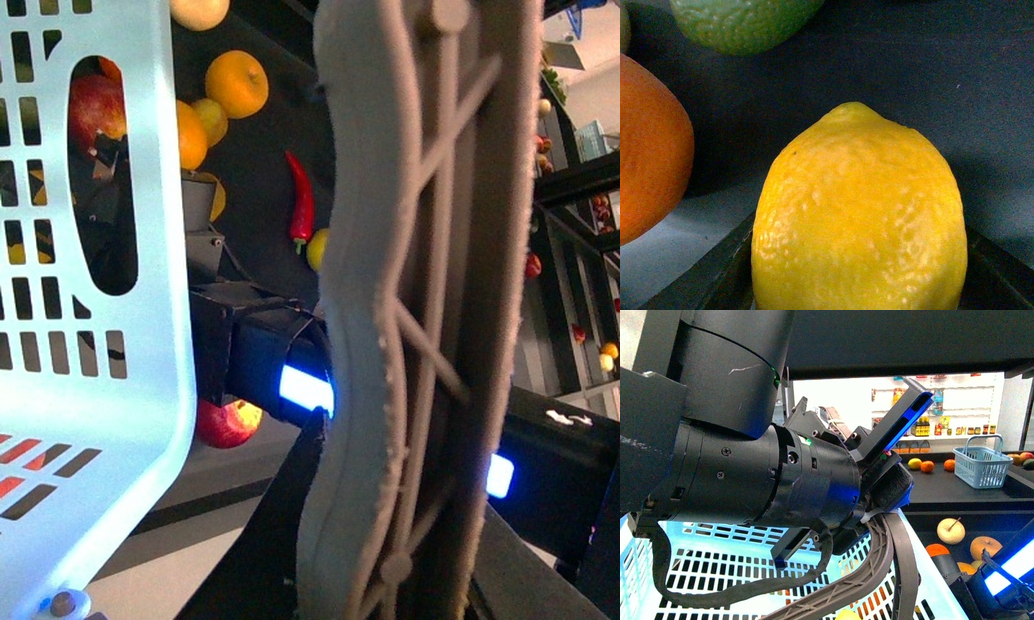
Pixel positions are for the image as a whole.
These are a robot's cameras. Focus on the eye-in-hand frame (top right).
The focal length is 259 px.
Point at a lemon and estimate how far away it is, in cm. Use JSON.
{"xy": [860, 219], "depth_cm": 6.1}
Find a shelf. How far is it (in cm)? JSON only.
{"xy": [983, 97], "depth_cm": 10.5}
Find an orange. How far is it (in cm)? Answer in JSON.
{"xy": [646, 149], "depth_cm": 9.7}
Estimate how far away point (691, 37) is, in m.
0.106
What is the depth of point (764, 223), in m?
0.069
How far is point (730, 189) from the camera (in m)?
0.137
